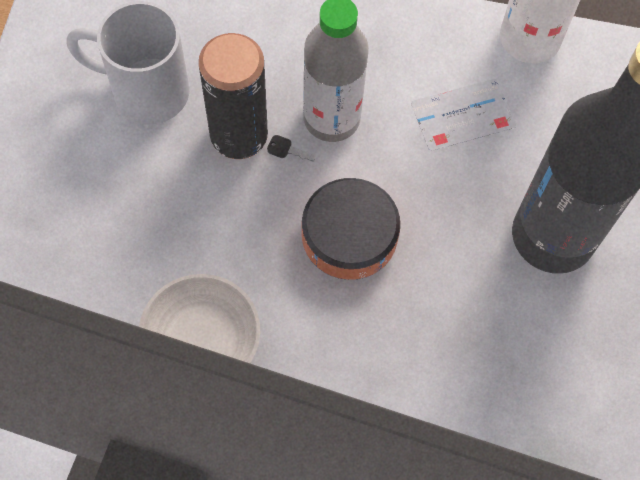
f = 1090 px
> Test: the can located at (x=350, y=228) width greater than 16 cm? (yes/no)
no
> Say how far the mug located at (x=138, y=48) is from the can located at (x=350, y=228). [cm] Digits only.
26.5
